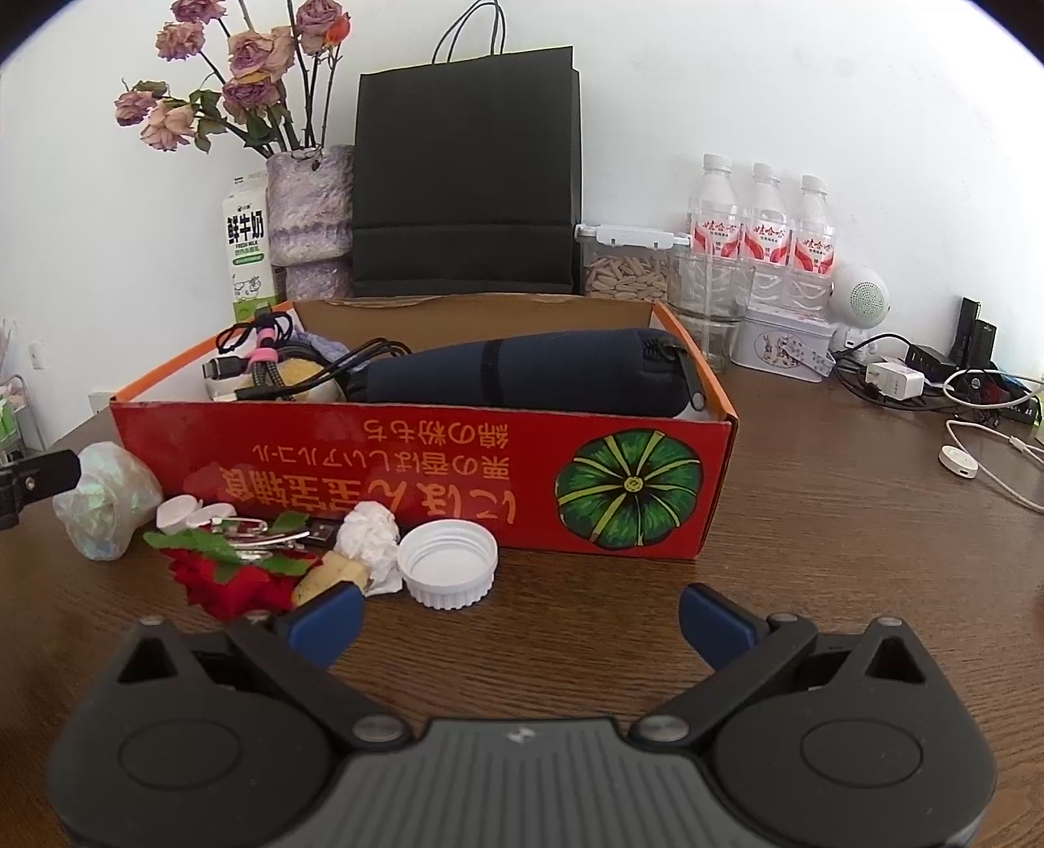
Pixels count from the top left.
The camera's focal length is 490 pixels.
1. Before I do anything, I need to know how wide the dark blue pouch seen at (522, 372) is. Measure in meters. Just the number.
0.027
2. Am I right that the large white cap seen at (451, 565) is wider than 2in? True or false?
False
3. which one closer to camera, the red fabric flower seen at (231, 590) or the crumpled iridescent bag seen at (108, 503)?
red fabric flower
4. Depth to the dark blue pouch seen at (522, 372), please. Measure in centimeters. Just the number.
17.1
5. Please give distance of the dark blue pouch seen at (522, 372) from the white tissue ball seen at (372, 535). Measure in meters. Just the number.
0.091
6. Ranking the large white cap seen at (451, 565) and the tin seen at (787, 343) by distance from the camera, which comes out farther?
tin
